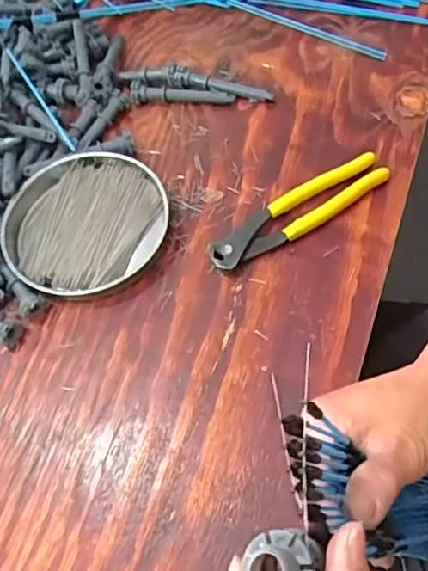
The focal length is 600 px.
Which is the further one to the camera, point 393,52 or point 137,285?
point 393,52

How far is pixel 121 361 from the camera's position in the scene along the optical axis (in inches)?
18.57

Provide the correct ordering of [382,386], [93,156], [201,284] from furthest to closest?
1. [93,156]
2. [201,284]
3. [382,386]

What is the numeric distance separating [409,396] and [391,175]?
26.2cm

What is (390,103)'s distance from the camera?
54.2 cm

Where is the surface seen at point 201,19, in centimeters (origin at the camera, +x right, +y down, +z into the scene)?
(-1.1, -27.6, 62.2)

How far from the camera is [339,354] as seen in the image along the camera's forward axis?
0.441 m

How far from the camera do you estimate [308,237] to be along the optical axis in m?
0.486

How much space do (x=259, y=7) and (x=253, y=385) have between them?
1.306 feet

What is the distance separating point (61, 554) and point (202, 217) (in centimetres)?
27.0

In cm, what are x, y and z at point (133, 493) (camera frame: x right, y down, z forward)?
(-5.3, 14.2, 42.8)

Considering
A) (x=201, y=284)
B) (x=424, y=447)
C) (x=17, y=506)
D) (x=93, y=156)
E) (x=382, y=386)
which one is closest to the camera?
(x=424, y=447)

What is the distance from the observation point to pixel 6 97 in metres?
0.568

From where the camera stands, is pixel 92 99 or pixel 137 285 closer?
pixel 137 285

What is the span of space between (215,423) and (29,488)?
0.133 metres

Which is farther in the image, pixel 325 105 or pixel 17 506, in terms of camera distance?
pixel 325 105

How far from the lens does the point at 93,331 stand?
48.8cm

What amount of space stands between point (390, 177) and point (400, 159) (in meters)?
0.025

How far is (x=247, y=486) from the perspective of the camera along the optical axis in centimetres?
41.4

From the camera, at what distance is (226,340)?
18.39 inches

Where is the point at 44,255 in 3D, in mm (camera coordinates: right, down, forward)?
(-135, -25, 511)

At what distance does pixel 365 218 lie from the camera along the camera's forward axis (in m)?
0.493

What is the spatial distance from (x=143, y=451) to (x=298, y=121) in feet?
1.036
